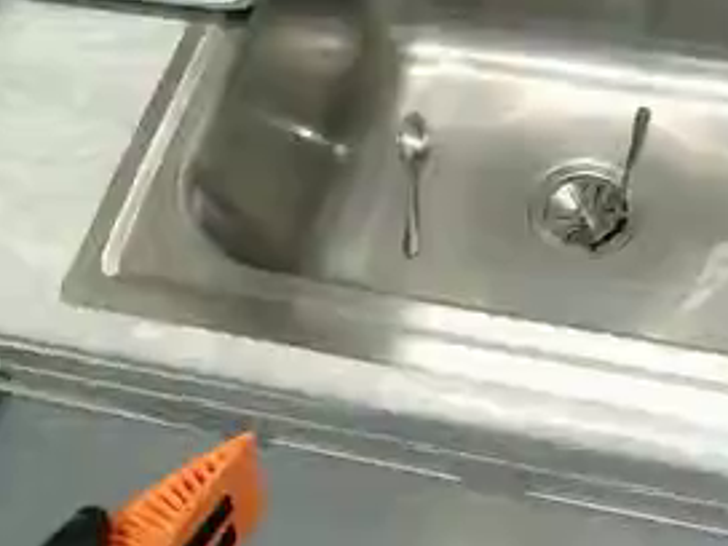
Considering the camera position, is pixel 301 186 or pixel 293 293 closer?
pixel 293 293

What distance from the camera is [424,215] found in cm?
65.5

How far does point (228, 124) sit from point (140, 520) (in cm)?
39.2

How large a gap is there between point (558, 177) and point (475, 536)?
71.4cm

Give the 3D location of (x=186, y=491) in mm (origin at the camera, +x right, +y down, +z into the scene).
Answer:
(-40, 51, 158)

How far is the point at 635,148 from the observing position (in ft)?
2.037

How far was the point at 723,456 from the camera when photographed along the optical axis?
31.3 centimetres

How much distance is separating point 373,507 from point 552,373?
877mm

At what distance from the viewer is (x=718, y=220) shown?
569 mm

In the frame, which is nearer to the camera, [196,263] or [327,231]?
[196,263]

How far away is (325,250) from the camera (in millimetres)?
630

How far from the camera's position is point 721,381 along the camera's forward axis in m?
0.325

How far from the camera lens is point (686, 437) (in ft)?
1.055

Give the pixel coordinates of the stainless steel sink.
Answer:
(632, 333)

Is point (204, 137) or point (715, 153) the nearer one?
point (204, 137)

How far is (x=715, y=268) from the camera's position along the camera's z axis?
55.0 centimetres

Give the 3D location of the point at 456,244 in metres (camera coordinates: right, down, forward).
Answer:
(0.093, -0.027, 0.637)

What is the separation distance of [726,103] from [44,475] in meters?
1.312
